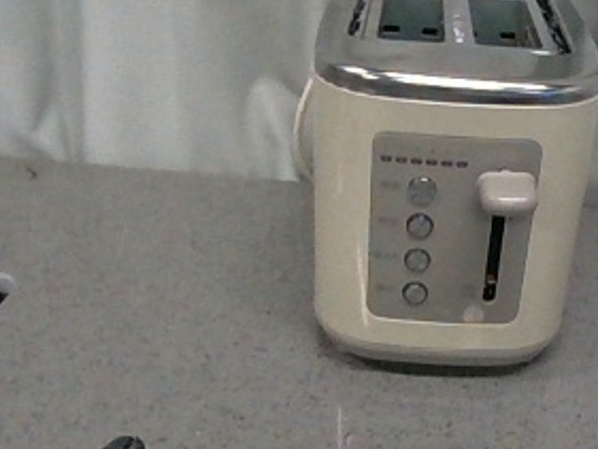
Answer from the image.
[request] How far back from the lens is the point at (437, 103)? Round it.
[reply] 41 cm
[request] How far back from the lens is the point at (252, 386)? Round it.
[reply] 49 cm
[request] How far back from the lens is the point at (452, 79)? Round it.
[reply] 41 cm
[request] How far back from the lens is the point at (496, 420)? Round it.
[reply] 46 cm
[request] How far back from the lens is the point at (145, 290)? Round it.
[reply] 59 cm
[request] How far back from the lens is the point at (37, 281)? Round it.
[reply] 61 cm
